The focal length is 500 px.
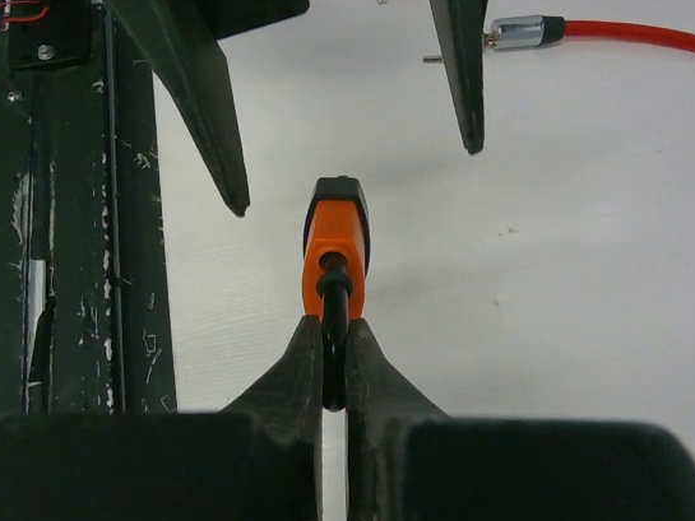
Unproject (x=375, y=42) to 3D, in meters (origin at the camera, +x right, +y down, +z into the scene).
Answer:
(0.025, -0.198, 0.454)

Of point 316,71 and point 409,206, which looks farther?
point 316,71

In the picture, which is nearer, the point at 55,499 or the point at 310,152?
the point at 55,499

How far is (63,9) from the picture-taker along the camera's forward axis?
1.485ft

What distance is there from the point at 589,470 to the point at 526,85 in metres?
0.459

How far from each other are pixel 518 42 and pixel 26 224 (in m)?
0.438

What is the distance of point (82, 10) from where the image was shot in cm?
45.3

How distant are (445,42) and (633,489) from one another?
0.147 m

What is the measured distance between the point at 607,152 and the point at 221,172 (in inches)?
14.37

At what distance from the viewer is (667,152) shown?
412 mm

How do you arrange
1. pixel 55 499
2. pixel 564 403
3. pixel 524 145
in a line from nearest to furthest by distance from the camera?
pixel 55 499 < pixel 564 403 < pixel 524 145

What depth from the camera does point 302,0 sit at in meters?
0.186

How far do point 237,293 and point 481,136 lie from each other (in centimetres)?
25.5

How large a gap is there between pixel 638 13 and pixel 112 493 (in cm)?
57.4

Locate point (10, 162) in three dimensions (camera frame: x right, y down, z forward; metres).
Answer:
(-0.278, -0.081, 0.405)

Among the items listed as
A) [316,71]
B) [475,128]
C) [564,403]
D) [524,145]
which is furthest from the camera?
[316,71]

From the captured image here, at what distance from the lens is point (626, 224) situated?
1.277ft

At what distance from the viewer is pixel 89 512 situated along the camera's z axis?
0.030 meters

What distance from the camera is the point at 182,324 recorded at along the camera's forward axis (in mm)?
361

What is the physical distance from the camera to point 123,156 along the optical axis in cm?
42.2

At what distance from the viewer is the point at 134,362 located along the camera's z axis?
0.366 meters

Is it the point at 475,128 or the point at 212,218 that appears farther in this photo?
the point at 212,218

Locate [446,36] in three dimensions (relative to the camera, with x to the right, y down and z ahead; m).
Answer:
(0.030, -0.067, 0.150)
